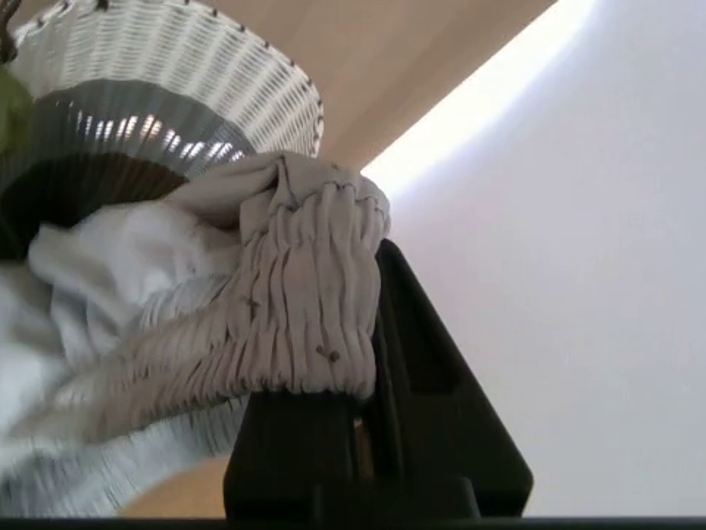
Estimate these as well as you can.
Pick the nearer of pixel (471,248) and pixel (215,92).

pixel (215,92)

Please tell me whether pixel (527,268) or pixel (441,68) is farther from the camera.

pixel (441,68)

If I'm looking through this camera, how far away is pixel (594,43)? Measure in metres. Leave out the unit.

0.807

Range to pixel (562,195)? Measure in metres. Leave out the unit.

0.798

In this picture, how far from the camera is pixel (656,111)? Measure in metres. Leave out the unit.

0.716

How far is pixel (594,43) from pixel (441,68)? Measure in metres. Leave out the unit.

0.279

